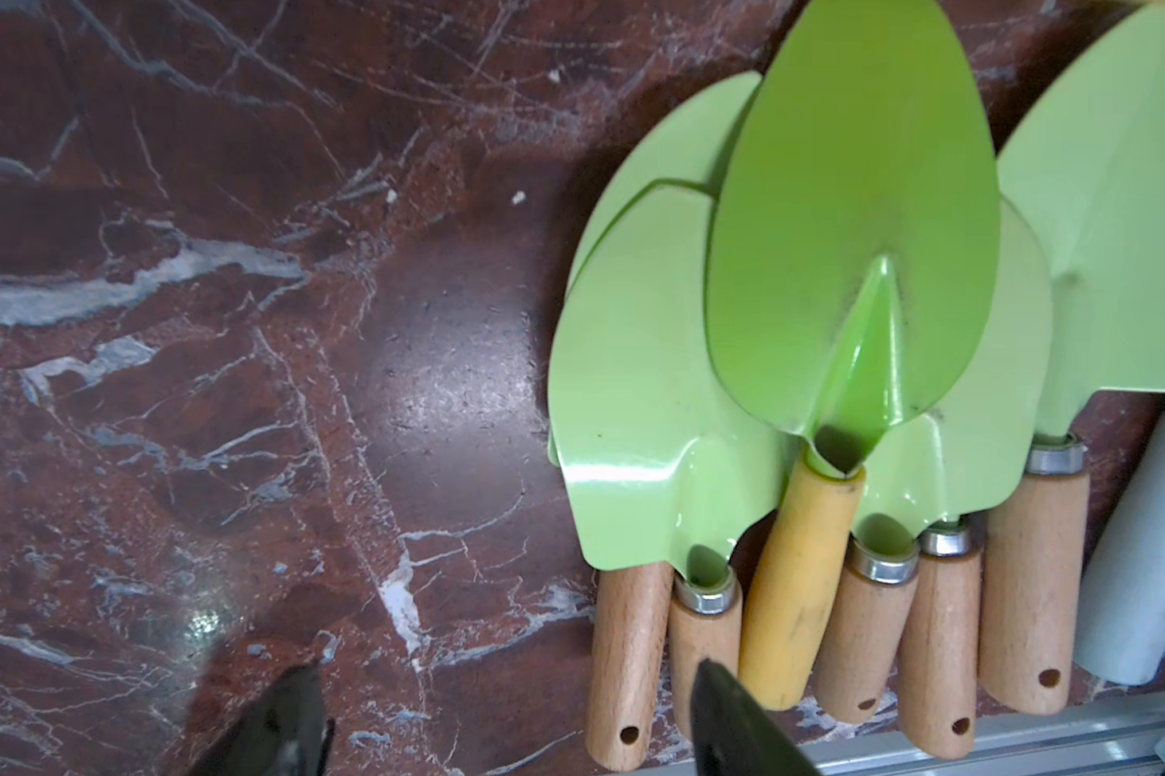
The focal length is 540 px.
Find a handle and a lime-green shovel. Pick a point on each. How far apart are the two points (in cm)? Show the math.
Handle: at (636, 588), depth ≈ 16.0 cm
Lime-green shovel: at (853, 246), depth ≈ 12.4 cm
Gap across the image ≈ 9.6 cm
Depth gap = 16.0 - 12.4 = 3.6 cm
Straight-line distance = sqrt(gap across the image^2 + depth gap^2) = sqrt(9.6^2 + 3.6^2) = 10.3 cm
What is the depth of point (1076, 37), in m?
0.127
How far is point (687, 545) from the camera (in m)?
0.158
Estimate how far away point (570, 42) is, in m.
0.118
